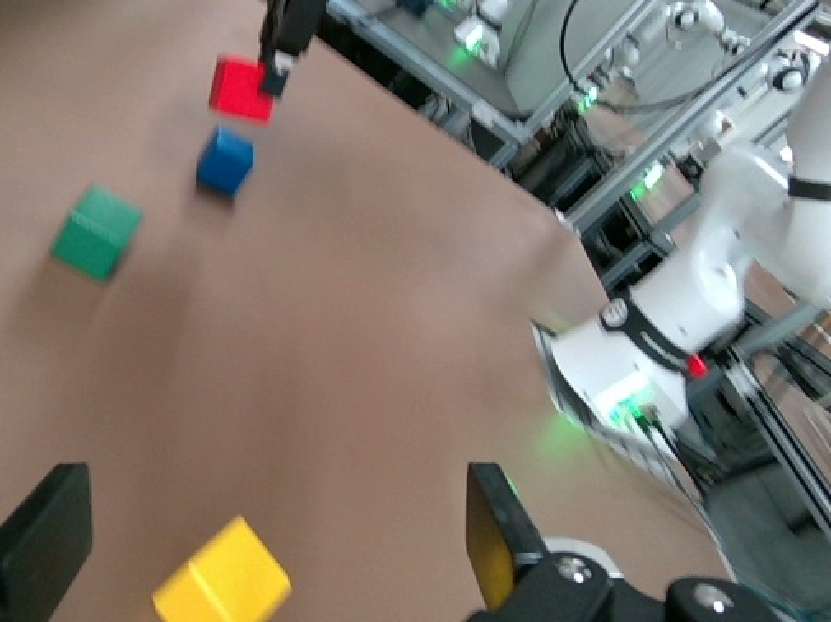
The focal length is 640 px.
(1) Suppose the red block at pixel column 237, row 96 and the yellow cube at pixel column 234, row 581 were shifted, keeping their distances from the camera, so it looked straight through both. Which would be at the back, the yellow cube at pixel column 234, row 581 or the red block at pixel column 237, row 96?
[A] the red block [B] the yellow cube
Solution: A
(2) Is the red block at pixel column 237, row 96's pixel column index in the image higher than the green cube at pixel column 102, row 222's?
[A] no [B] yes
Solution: B
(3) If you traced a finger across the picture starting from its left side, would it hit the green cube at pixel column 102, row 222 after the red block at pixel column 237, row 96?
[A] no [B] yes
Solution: A
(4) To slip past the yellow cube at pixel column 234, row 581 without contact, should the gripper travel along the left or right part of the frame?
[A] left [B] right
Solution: B
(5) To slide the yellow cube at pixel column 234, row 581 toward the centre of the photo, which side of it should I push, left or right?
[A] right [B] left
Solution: B
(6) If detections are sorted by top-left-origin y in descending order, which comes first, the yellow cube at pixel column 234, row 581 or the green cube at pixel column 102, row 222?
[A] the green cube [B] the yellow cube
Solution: B
